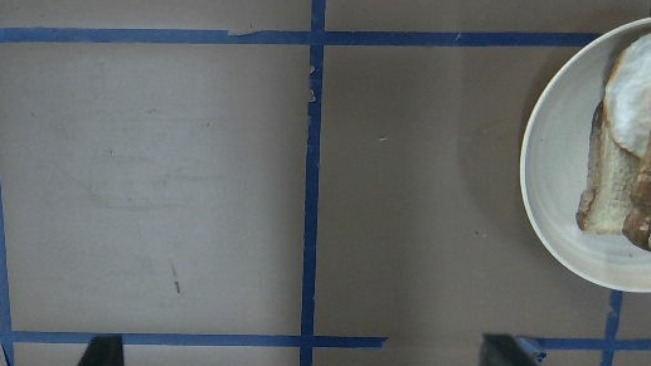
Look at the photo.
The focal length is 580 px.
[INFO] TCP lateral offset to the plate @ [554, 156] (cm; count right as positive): 20.8
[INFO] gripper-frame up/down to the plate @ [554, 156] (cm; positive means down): -1.5
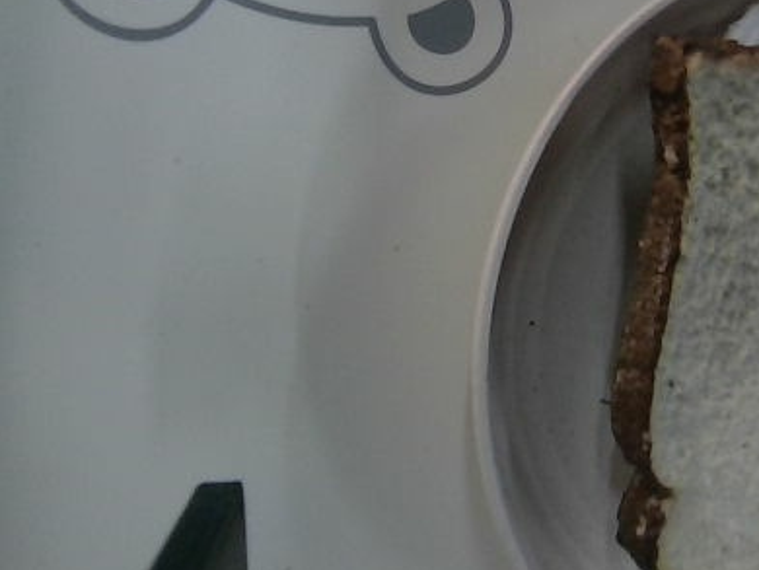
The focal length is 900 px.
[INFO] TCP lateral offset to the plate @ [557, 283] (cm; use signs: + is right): 1.5
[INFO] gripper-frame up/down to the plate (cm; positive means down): -2.7
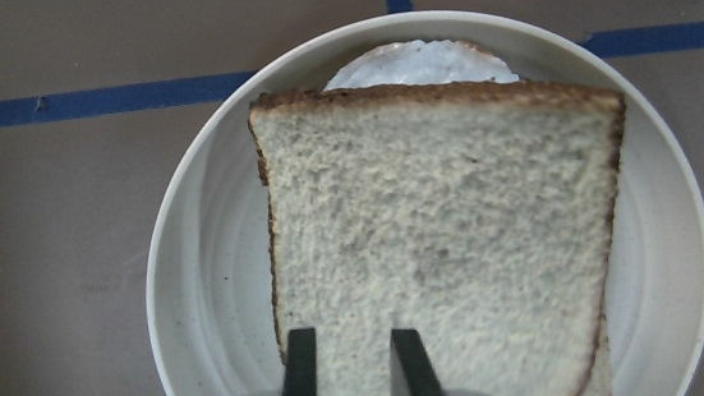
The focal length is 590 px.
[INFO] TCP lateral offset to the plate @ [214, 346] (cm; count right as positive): -4.8
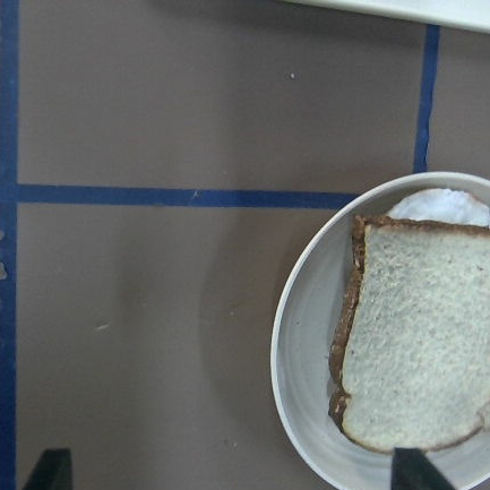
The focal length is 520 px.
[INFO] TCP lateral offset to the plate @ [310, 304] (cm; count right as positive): 6.0
